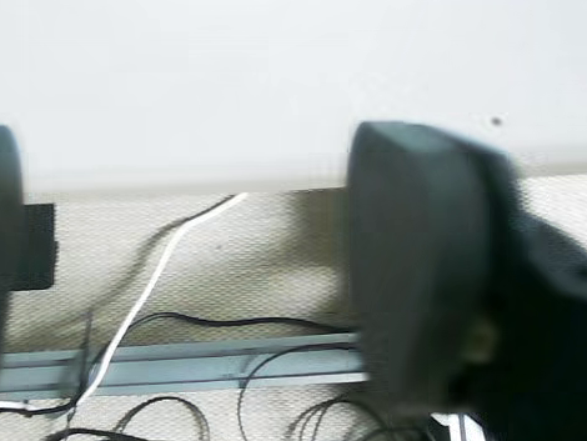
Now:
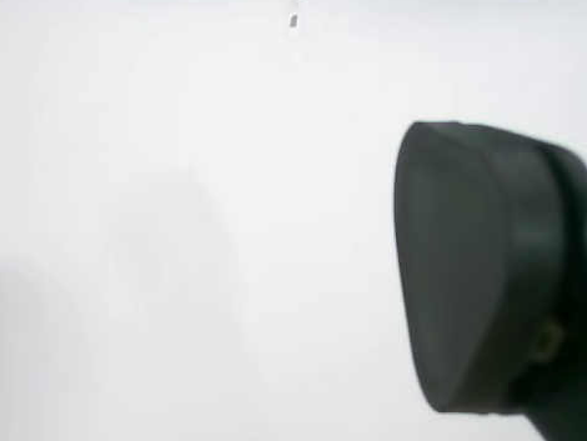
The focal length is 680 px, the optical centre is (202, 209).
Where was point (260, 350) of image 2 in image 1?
out of view
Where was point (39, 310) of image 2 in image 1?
out of view
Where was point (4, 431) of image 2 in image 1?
[59, 45]
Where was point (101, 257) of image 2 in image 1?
out of view
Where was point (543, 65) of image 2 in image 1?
out of view
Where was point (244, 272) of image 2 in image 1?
out of view
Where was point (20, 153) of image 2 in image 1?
out of view
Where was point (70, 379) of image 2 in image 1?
out of view
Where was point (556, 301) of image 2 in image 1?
on the gripper
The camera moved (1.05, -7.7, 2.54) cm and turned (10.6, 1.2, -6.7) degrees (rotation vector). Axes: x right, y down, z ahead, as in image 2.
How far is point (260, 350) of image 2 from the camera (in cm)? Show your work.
In image 1: out of view, so can't triangulate
Depth by eye ≈ 18.8 cm
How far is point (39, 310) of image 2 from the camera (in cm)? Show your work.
In image 1: out of view, so can't triangulate
Depth by eye ≈ 19.6 cm
